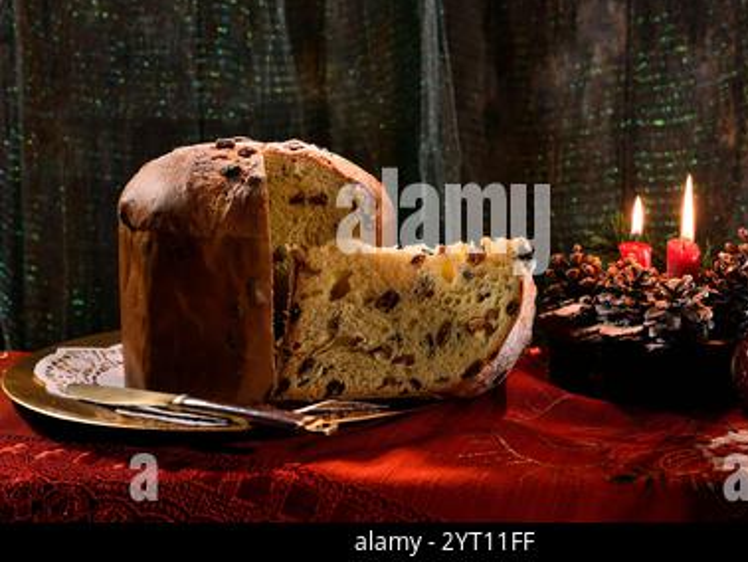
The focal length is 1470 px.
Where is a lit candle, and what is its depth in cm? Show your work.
Position in the image: (685, 242)
Edges: (681, 276), (689, 175)
Apparent size = sqrt((689 - 681)^2 + (276 - 175)^2) = 101 px
Real size: about 7.4 cm
Depth = focal length * real size / apparent size = 1470 * 7.4 / 101 = 107.7 cm
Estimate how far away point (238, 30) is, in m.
1.31
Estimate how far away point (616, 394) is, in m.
1.03
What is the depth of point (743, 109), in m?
1.26
